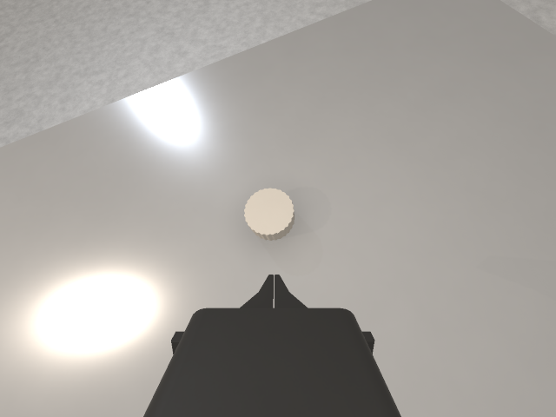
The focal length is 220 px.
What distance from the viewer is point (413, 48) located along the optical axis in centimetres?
36.4

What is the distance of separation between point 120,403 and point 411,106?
0.51 metres

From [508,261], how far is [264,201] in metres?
0.28

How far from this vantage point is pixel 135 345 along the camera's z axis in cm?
24.6

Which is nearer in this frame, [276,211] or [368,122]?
[276,211]

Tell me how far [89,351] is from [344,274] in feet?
0.99

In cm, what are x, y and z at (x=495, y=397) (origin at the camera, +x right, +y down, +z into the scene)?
(19.8, 17.2, 20.0)

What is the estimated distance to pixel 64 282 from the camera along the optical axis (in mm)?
280

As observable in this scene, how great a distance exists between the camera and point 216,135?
34.0 cm

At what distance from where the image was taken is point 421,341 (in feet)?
0.72

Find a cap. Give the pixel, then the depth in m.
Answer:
[269, 214], 0.255 m

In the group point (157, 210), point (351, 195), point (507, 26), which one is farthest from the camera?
point (507, 26)

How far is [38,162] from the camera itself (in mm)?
358

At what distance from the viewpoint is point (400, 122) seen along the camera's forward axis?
31.6cm

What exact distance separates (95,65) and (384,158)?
2.33 meters

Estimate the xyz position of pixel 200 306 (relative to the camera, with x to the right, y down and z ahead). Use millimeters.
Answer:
(-90, 113, 254)

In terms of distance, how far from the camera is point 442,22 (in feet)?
1.25

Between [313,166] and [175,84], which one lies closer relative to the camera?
[313,166]
